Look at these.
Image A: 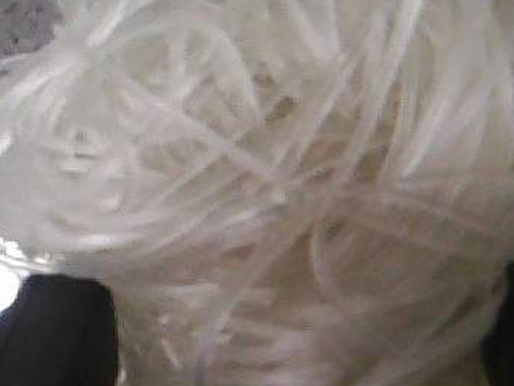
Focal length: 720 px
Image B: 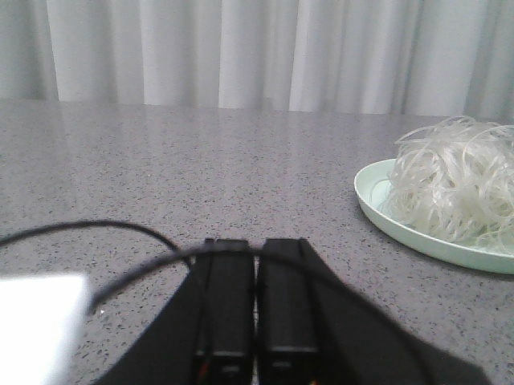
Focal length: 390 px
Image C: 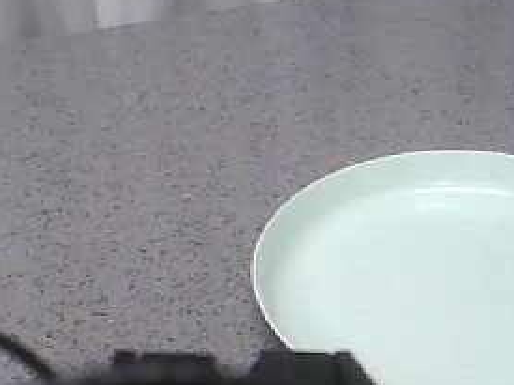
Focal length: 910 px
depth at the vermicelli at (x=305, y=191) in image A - 11 cm.
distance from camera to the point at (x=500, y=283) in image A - 11 cm.
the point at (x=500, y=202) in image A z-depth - 11 cm.
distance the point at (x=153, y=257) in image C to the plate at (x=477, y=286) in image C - 16 cm.
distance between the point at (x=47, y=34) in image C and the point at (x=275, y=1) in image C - 18 cm.
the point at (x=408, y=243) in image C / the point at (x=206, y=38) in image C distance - 30 cm.
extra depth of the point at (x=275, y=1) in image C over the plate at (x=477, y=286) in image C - 32 cm.
